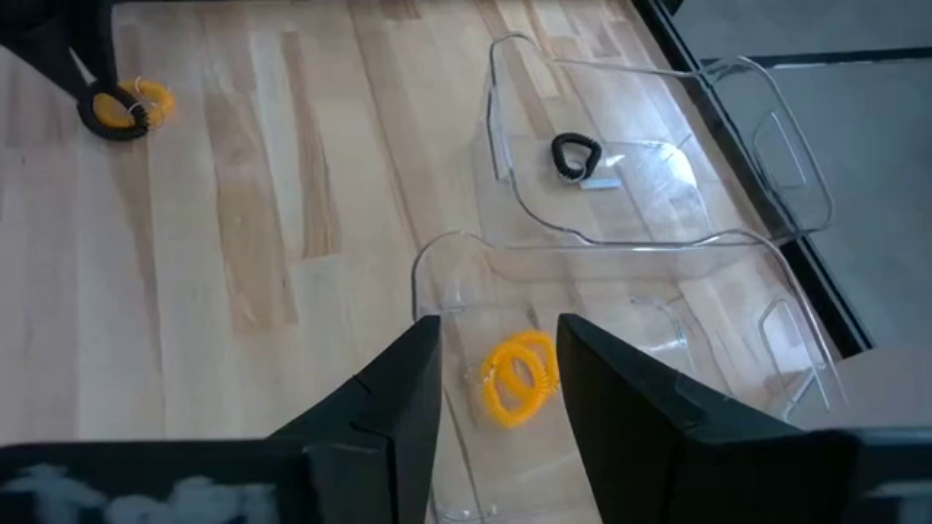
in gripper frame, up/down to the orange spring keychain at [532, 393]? Relative to where the jaws point in the wrist view, the orange spring keychain at [532, 393] is 15.1cm down.
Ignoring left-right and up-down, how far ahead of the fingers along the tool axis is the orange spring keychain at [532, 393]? Counting only the direction the gripper points, the orange spring keychain at [532, 393] is ahead of the jaw tips by 18.4cm.
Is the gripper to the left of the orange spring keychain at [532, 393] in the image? Yes
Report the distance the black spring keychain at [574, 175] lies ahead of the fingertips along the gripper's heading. Moving straight along its axis, the tool tip reaches the level of the black spring keychain at [574, 175] after 33.8cm.
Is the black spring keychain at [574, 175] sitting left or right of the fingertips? From the hand's current position, the black spring keychain at [574, 175] is to the right.
